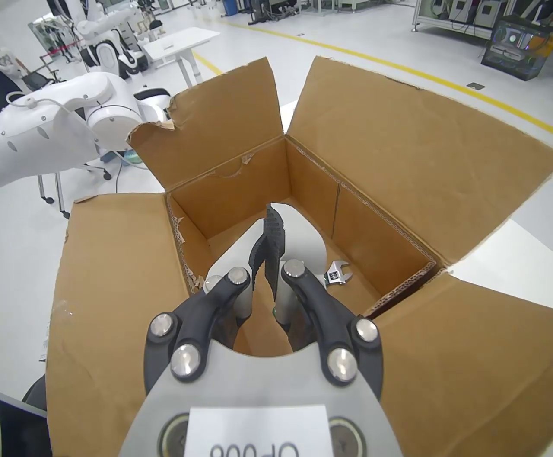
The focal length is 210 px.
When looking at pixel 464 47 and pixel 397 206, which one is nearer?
pixel 397 206

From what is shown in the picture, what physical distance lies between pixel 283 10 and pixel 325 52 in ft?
8.89

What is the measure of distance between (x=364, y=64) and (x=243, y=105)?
265.8cm

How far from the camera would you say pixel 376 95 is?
0.22 metres

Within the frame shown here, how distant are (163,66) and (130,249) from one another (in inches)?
172.83

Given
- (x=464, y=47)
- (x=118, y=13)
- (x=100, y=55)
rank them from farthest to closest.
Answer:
1. (x=464, y=47)
2. (x=100, y=55)
3. (x=118, y=13)

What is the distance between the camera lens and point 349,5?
3.53 meters

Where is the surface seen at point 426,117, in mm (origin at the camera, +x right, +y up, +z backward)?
(149, 99, -182)

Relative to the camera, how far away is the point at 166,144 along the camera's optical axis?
0.30m

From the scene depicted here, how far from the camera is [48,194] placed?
183.6 cm

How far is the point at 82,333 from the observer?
174 mm

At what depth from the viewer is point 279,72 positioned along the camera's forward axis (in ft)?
8.03

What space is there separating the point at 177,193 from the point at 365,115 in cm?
30.0

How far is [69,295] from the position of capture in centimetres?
19.1

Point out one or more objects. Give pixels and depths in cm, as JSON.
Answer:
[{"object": "wrench", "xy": [337, 274], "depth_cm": 35.1}, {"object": "box", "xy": [381, 143], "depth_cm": 22.0}]

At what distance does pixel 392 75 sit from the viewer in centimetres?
192.8

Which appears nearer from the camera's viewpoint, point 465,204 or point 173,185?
point 465,204

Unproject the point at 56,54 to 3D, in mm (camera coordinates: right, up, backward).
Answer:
(-4462, 3601, -3904)
